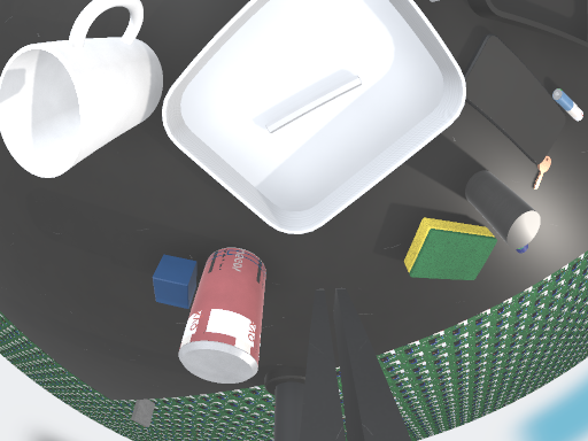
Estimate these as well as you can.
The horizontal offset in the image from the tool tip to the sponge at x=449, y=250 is fifteen centimetres right.
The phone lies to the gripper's right.
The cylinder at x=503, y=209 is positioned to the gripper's right.
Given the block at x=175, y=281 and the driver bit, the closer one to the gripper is the driver bit.
